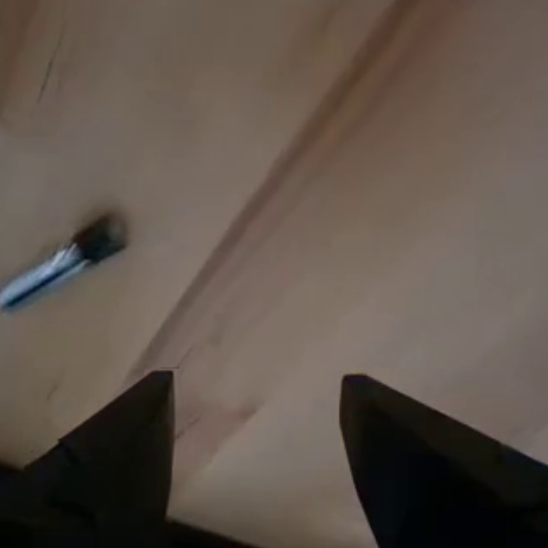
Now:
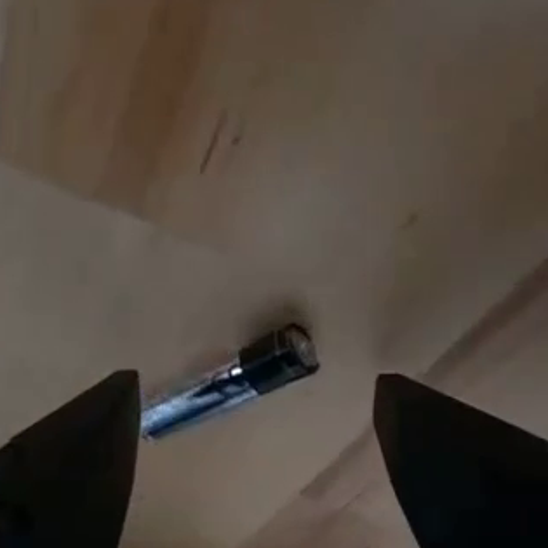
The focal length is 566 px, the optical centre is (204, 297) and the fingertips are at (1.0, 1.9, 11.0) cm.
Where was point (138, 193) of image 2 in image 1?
out of view
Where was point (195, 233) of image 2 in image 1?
[38, 141]
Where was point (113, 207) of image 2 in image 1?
out of view
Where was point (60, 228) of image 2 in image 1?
out of view
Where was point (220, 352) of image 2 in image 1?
[61, 237]
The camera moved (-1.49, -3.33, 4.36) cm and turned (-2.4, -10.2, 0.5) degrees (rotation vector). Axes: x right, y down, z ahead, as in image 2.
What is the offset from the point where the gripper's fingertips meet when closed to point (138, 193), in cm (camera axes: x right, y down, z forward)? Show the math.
Same point in image 1: out of view, so can't triangulate
Depth by eye ≈ 9.6 cm
Right of the camera = (x - centre x) · depth / focal length = (138 - 204) · 9.6 / 566 = -1.1 cm
Down from the camera = (y - centre y) · depth / focal length = (193 - 297) · 9.6 / 566 = -1.8 cm
From the fingertips = (right, down, depth) - fingertips = (-1.1, -1.8, 9.6) - (1.0, 1.9, 11.0) = (-2.1, -3.7, -1.4) cm
Between the fingers? no
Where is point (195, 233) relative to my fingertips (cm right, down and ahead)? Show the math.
Same point in image 1: (38, 141)
Lens distortion: small
Without the rotation = (38, 141) rotated by (2.4, 10.2, -0.5) degrees = (140, 122)
Parallax in y = 122 - 233 = -111 px
Pixels from centre = 122 - 297 = -175 px
Depth = (focal length · move down - pixels from centre · move ahead) / parallax = (566 · (-3.33) - (-175) · 4.36) / (-111) = (-1884.78 - (-763)) / (-111) = -1121.78 / (-111) = 10.1 cm
Right of the camera = (x - centre x) · depth / focal length = (195 - 204) · 10.1 / 566 = -0.2 cm
Down from the camera = (y - centre y) · depth / focal length = (233 - 297) · 10.1 / 566 = -1.1 cm
From the fingertips = (right, down, depth) - fingertips = (-0.2, -1.1, 10.1) - (1.0, 1.9, 11.0) = (-1.2, -3.0, -0.9) cm
Between the fingers? no
